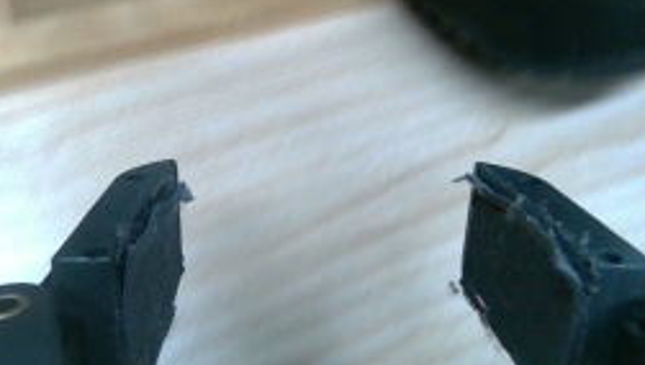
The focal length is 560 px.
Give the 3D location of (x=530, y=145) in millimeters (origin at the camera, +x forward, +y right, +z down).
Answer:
(188, 67, -12)

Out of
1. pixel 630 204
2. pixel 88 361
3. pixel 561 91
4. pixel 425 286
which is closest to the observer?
pixel 88 361

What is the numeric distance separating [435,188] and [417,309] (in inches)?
1.57

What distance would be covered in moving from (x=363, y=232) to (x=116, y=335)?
3.90 inches

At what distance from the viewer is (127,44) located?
0.182 metres

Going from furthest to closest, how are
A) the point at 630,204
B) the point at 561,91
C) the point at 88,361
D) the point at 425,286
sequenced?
the point at 561,91
the point at 630,204
the point at 425,286
the point at 88,361

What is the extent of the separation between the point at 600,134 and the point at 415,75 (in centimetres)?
6.4

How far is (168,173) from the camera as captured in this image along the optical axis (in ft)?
0.308

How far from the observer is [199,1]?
7.64 inches

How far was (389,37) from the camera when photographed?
20.9cm

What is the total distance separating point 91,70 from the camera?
182 millimetres

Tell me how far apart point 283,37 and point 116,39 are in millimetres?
59

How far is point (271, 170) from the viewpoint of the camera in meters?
0.169

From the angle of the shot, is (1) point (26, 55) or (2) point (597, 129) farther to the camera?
(2) point (597, 129)

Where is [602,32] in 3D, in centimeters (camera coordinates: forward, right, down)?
(16.7, 8.0, -4.3)

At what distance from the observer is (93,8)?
0.185 m

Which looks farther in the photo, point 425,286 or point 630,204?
point 630,204

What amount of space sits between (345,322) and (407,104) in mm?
80

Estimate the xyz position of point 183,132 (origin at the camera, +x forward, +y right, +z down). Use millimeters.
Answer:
(173, -44, -16)

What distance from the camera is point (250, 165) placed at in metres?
0.170

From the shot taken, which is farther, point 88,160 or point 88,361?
point 88,160

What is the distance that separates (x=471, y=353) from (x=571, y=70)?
0.092m

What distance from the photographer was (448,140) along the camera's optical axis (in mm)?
185
